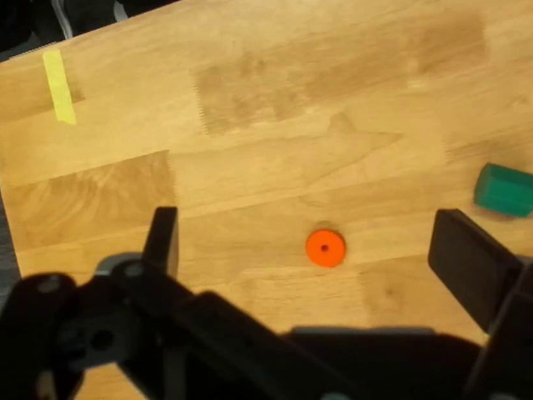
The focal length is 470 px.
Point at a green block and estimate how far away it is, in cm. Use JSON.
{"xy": [507, 189], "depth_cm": 38.5}
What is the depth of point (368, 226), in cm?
45.6
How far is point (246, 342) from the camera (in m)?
0.084
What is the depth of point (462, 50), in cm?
42.1
